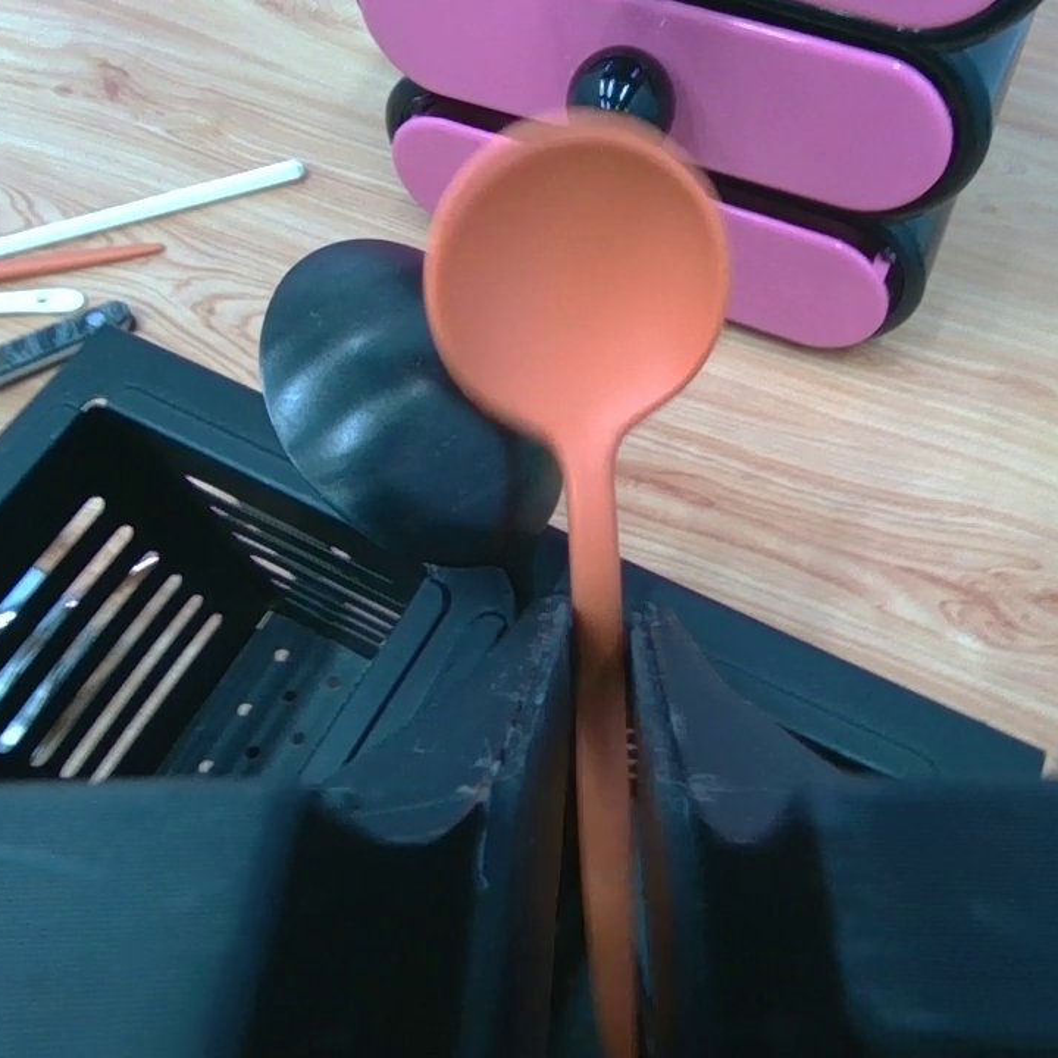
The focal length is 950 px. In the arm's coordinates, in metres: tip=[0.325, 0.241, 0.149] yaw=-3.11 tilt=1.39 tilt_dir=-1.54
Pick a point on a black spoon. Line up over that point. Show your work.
Black spoon: at (381, 429)
Where the gripper would land: (598, 634)
Offset right in the picture ≈ -0.030 m
Offset up in the picture ≈ 0.019 m
Picture right, in the arm's axes = (cos(yaw), sin(yaw)) = (cos(-3.11), sin(-3.11)) = (-1.000, -0.032)
Picture up, in the arm's axes = (-sin(yaw), cos(yaw)) = (0.032, -1.000)
Move = offset right * picture right + offset up * picture up = -0.030 * (-1.000, -0.032) + 0.019 * (0.032, -1.000) = (0.031, -0.018) m
Goal = tip + move = (0.325, 0.241) + (0.031, -0.018) = (0.356, 0.223) m
Length of the move = sqrt(0.031^2 + (-0.018)^2) = 0.036 m
Lined up before moving (within 0.02 m)? 0.036 >= 0.02, so no
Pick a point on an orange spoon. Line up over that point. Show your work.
Orange spoon: at (575, 287)
Where the gripper would land: (598, 634)
Offset right in the picture ≈ -0.002 m
Offset up in the picture ≈ 0.028 m
Picture right, in the arm's axes = (cos(yaw), sin(yaw)) = (cos(-3.11), sin(-3.11)) = (-1.000, -0.032)
Picture up, in the arm's axes = (-sin(yaw), cos(yaw)) = (0.032, -1.000)
Move = offset right * picture right + offset up * picture up = -0.002 * (-1.000, -0.032) + 0.028 * (0.032, -1.000) = (0.003, -0.028) m
Goal = tip + move = (0.325, 0.241) + (0.003, -0.028) = (0.328, 0.213) m
Length of the move = sqrt(0.003^2 + (-0.028)^2) = 0.028 m
Lined up before moving (within 0.02 m)? 0.028 >= 0.02, so no
